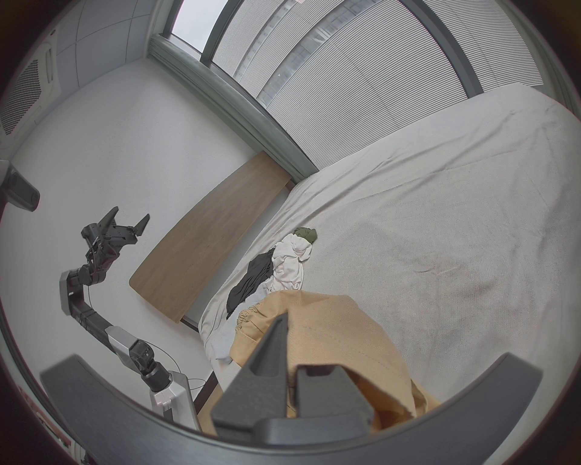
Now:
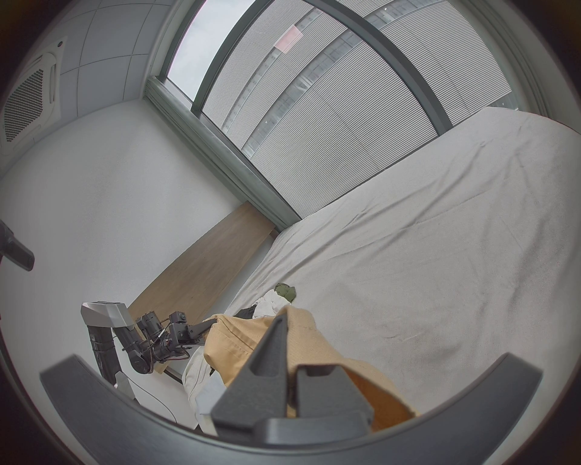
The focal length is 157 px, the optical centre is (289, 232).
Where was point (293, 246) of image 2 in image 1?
[312, 194]
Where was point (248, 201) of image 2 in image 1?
[263, 150]
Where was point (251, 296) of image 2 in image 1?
[268, 242]
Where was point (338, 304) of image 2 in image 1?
[364, 241]
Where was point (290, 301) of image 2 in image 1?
[311, 242]
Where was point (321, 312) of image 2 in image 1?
[345, 250]
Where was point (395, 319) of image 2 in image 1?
[427, 254]
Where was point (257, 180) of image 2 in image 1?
[274, 128]
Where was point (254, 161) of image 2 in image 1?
[270, 109]
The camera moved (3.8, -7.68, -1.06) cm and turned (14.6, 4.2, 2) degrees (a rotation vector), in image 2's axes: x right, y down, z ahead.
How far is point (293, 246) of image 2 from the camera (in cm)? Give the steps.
In image 1: (312, 194)
Lens distortion: small
With the camera's turn undone = (312, 194) rotated by (-14.6, -4.2, -2) degrees = (299, 234)
Parallax in y = 234 - 246 = -12 px
Pixels from centre = 234 - 232 = 2 px
Depth = (focal length * move down - pixels from centre * move ahead) / parallax = (157 * (-7.68) - 2 * (-1.06)) / (-12) = (-1205.76 - (-2.12)) / (-12) = -1203.64 / (-12) = 100.3 cm
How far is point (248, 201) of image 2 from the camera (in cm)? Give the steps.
In image 1: (263, 150)
Lens distortion: too large to triangulate
Estimated depth ≈ 151.7 cm
